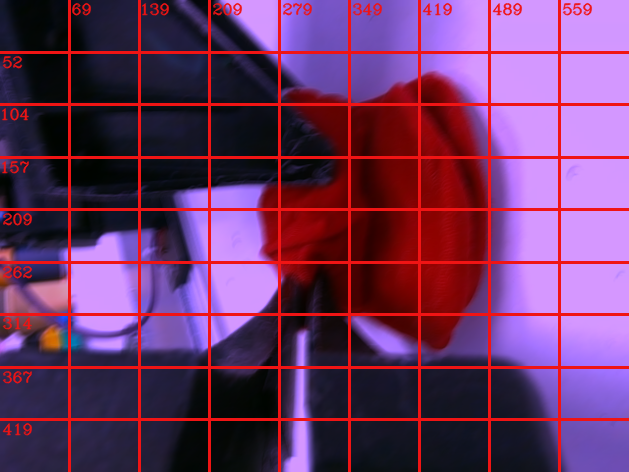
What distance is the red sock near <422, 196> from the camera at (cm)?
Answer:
roughly 10.6 cm
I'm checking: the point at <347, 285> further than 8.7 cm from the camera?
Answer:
yes
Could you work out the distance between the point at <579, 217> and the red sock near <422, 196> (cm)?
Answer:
roughly 3.7 cm
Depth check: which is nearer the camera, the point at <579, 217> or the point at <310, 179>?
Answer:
the point at <579, 217>
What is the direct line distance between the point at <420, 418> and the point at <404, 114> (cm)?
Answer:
roughly 9.4 cm
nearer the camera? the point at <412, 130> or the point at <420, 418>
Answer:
the point at <420, 418>
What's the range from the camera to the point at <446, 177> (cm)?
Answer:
roughly 9.9 cm
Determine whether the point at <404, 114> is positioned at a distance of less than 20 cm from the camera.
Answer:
yes
